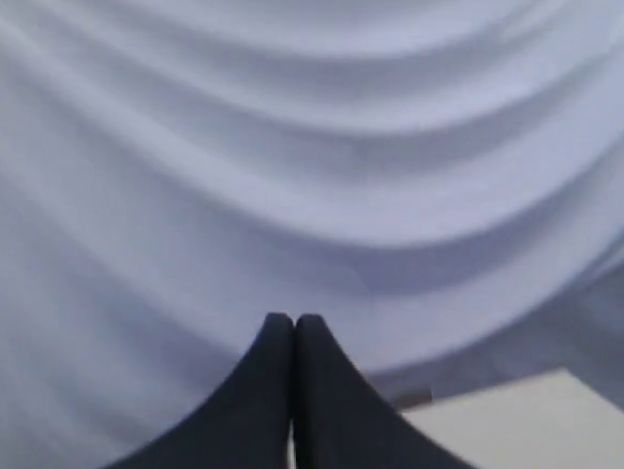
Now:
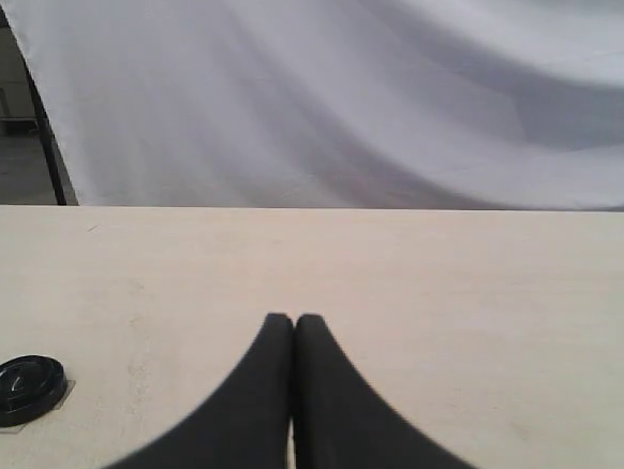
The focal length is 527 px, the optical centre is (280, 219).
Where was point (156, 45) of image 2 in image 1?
out of view
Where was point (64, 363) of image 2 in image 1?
out of view
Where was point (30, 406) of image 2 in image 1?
out of view
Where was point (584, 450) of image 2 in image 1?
out of view
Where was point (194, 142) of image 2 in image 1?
[54, 384]
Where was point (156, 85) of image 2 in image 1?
[3, 338]
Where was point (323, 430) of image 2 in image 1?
on the gripper
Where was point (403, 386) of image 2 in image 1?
out of view
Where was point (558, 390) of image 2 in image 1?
out of view
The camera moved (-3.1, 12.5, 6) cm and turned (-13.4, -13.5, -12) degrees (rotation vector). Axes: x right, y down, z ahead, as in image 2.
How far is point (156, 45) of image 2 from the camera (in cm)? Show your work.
Same point in image 1: out of view, so can't triangulate
Estimated depth ~ 83.9 cm
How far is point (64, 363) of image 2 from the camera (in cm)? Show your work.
Same point in image 1: out of view, so can't triangulate
Estimated depth ~ 46.8 cm
